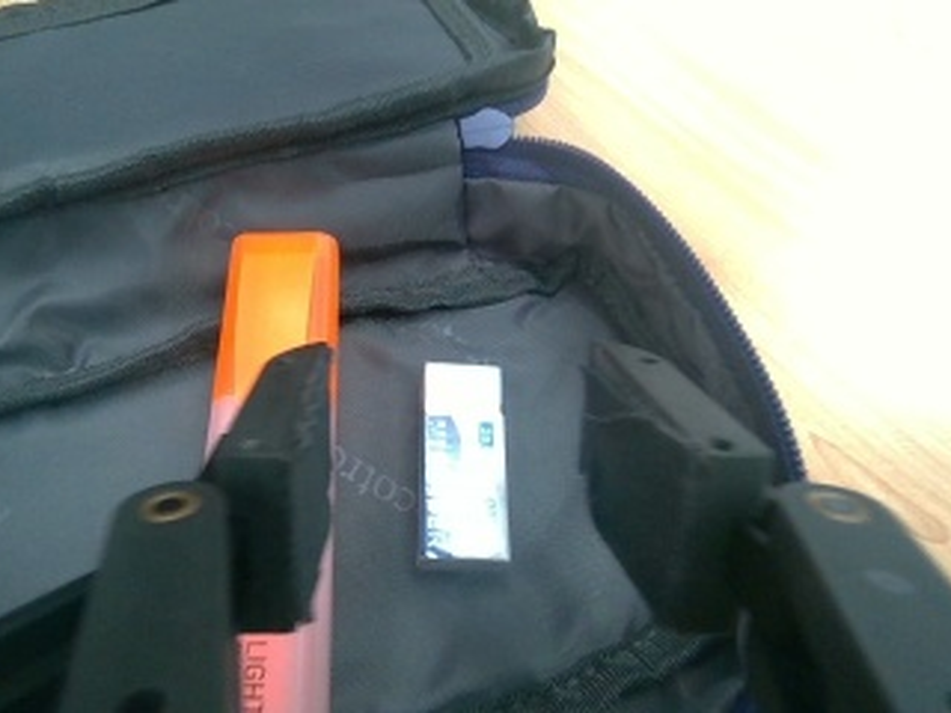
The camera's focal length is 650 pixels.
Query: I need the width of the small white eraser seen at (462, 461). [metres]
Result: 0.016 m
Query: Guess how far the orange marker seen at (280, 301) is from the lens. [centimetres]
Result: 13.2 cm, roughly.
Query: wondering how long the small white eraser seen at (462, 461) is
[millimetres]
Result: It's about 41 mm long.
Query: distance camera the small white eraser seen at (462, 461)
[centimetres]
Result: About 13.2 cm from the camera.
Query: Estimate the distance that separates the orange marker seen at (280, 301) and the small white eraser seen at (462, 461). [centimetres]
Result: Looks like 4.9 cm.
